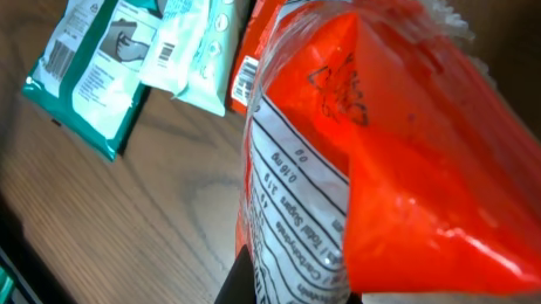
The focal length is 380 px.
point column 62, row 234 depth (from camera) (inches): 14.3
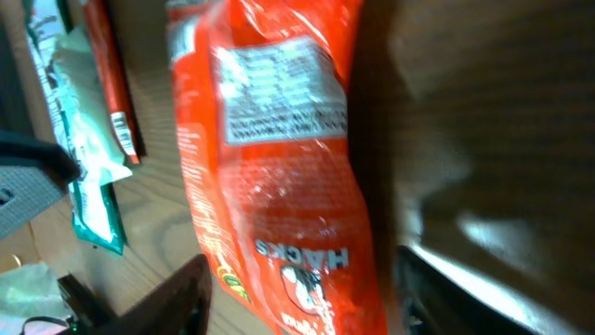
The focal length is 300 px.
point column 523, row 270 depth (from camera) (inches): 3.3
